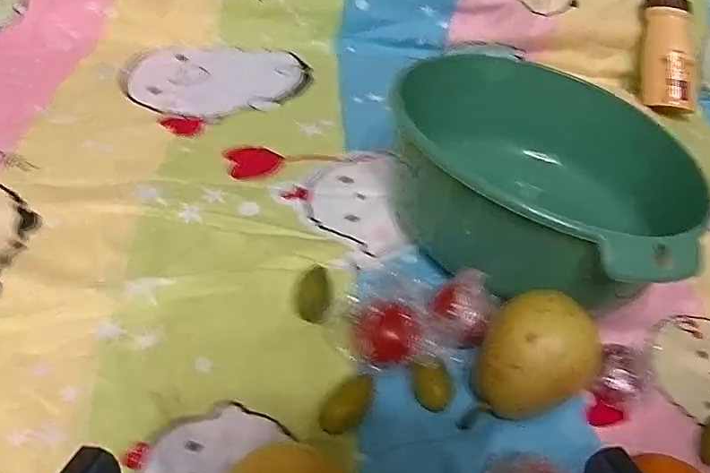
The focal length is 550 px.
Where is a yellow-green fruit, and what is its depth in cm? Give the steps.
Pixel: (538, 354)
Edge pixels: (474, 392), (588, 316)
Size in the image = √((588 - 474)² + (392 - 316)²) = 137 px
True size ≈ 6.2 cm
Depth = focal length × true size / size in the image = 550 × 6.2 / 137 = 24.9 cm
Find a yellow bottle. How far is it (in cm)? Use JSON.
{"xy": [668, 63], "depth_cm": 51.7}
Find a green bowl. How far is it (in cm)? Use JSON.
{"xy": [528, 176], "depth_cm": 39.4}
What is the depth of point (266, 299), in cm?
28.3
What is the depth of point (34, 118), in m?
0.37
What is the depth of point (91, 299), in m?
0.27
